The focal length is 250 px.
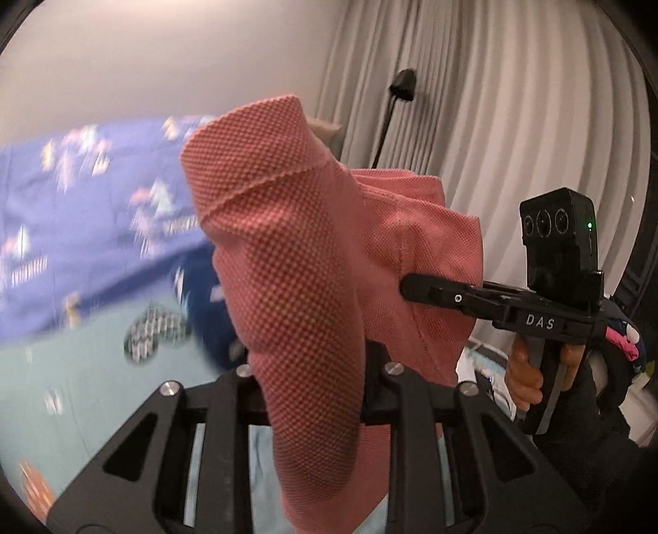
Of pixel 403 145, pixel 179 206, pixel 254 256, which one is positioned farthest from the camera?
pixel 403 145

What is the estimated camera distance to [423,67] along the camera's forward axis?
2.995 feet

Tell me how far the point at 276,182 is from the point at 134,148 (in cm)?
108.3

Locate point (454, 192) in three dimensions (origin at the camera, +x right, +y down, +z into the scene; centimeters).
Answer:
(66.5, -32.7, 107.1)

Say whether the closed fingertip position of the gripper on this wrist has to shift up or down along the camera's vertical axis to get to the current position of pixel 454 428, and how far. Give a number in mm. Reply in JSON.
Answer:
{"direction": "down", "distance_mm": 21}

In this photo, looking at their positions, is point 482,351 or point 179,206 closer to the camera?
point 482,351

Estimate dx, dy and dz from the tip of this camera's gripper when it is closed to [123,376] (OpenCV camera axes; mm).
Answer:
(-318, 157, 161)

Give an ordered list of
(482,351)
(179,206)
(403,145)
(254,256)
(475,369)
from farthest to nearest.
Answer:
(403,145)
(179,206)
(482,351)
(475,369)
(254,256)

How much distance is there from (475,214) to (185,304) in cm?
120.5

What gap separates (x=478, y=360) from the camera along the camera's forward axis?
1.977 ft

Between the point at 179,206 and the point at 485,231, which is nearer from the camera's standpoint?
the point at 179,206

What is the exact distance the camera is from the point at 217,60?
35.63 inches

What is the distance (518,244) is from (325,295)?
1.25 meters

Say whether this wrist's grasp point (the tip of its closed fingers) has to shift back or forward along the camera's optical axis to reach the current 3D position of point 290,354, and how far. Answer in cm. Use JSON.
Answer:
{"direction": "back", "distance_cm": 5.9}

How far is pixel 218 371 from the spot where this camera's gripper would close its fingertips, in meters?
0.32

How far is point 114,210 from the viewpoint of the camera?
0.63m

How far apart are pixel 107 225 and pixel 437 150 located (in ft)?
4.54

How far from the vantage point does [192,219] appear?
0.81 m

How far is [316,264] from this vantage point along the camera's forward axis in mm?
74

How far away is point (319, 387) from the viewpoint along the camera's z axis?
71 mm

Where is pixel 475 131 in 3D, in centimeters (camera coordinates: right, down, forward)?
(73.5, -59.6, 90.2)

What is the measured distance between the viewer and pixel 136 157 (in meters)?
0.75

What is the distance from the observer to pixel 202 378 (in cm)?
34.6

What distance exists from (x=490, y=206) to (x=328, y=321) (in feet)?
4.03

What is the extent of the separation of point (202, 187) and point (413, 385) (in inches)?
3.69

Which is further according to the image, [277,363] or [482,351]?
[482,351]

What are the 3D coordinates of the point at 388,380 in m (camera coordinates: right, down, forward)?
(0.024, 0.041, 0.077)
